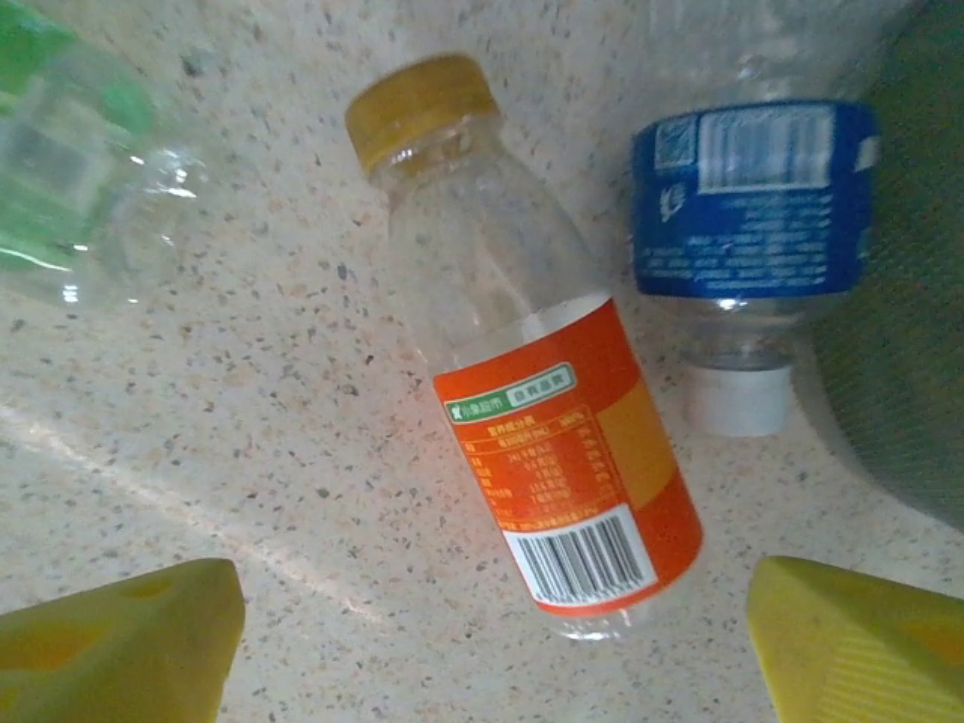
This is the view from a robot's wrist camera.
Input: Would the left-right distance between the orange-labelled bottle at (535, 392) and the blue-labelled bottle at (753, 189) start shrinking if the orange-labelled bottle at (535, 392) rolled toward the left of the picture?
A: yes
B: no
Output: B
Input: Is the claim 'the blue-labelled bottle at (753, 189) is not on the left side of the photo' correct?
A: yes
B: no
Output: A
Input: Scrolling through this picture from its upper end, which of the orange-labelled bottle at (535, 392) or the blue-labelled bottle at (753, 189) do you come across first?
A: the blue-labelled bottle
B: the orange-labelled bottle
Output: A
